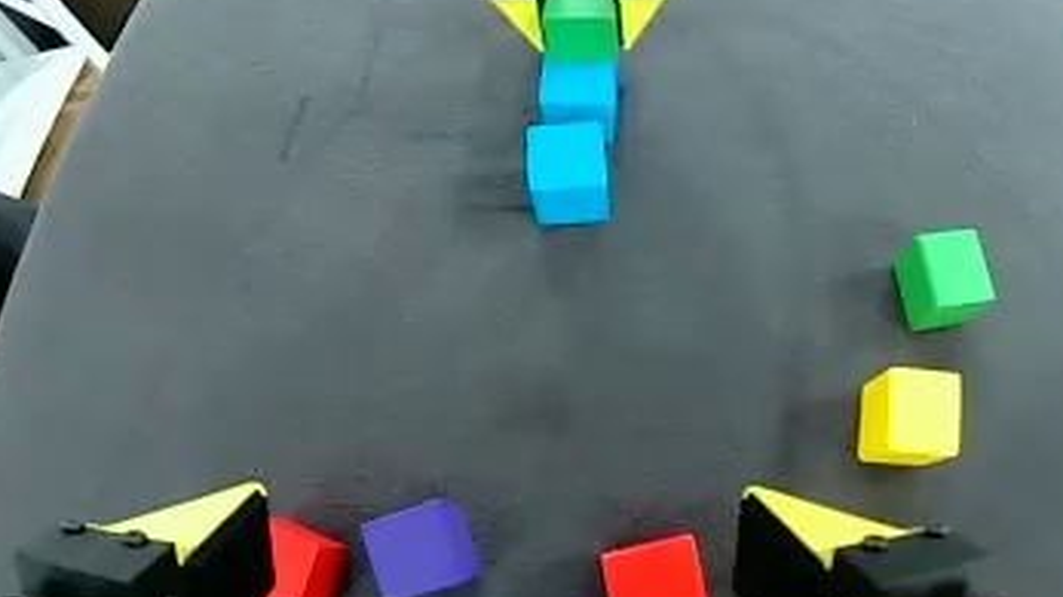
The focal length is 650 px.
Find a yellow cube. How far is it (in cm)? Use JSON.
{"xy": [911, 408], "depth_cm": 18.6}
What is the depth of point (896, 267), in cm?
23.4
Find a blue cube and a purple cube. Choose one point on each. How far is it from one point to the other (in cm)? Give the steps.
Blue cube: at (565, 154), depth ≈ 24.9 cm
Purple cube: at (421, 546), depth ≈ 19.9 cm
Gap in the image plane ≈ 14.6 cm
Depth gap = 24.9 - 19.9 = 5.0 cm
Distance = sqrt(gap in the image plane^2 + depth gap^2) = sqrt(14.6^2 + 5.0^2) = 15.4 cm
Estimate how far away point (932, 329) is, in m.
0.222
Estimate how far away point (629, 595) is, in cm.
18.2
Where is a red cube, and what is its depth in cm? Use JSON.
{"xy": [650, 577], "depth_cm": 18.4}
